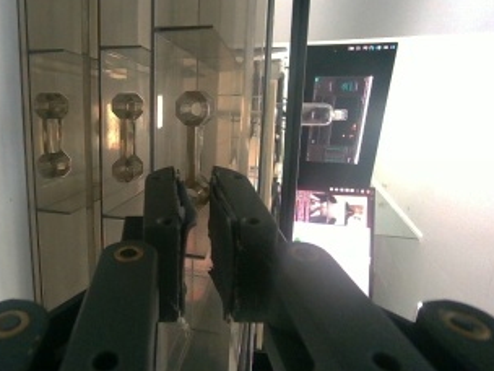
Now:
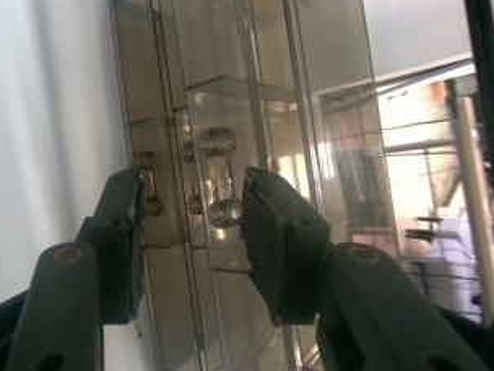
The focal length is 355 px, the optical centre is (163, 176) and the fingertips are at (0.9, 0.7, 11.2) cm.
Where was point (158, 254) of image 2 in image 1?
[55, 219]
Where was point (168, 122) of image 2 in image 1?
[90, 62]
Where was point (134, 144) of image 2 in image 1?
[32, 79]
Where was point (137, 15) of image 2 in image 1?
out of view
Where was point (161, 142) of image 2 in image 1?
[78, 84]
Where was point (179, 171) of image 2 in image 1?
[97, 123]
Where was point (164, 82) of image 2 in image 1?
[92, 8]
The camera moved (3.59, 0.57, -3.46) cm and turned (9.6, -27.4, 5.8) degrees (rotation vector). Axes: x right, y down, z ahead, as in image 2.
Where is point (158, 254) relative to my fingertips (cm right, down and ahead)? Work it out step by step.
In image 1: (55, 219)
Lens distortion: small
Corrected for the turn = (55, 219) rotated by (-9.6, 27.4, -5.8) degrees = (236, 283)
Parallax in x = 236 - 158 = 78 px
Pixels from centre = 236 - 163 = 73 px
Depth = (focal length × move right - pixels from centre × move ahead) / parallax = (355 × 3.59 - 73 × (-3.46)) / 78 = (1274.45 - (-252.58)) / 78 = 1527.03 / 78 = 19.6 cm
Right of the camera = (x - centre x) × depth / focal length = (158 - 163) × 19.6 / 355 = -0.3 cm
Down from the camera = (y - centre y) × depth / focal length = (254 - 176) × 19.6 / 355 = 4.3 cm
Offset = (right, down, depth) - fingertips = (-0.3, 4.3, 19.6) - (0.9, 0.7, 11.2) = (-1.2, 3.6, 8.4) cm
Would closing now pinch that exact spot? no
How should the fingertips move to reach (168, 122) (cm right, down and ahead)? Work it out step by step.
In image 1: (90, 62)
Lens distortion: small
Corrected for the turn = (90, 62) rotated by (-9.6, 27.4, -5.8) degrees = (255, 124)
Parallax in x = 255 - 168 = 87 px
Pixels from centre = 255 - 163 = 92 px
Depth = (focal length × move right - pixels from centre × move ahead) / parallax = (355 × 3.59 - 92 × (-3.46)) / 87 = (1274.45 - (-318.32)) / 87 = 1592.77 / 87 = 18.3 cm
Right of the camera = (x - centre x) × depth / focal length = (168 - 163) × 18.3 / 355 = 0.3 cm
Down from the camera = (y - centre y) × depth / focal length = (122 - 176) × 18.3 / 355 = -2.8 cm
Offset = (right, down, depth) - fingertips = (0.3, -2.8, 18.3) - (0.9, 0.7, 11.2) = (-0.6, -3.5, 7.1) cm
Would closing now pinch that exact spot? no
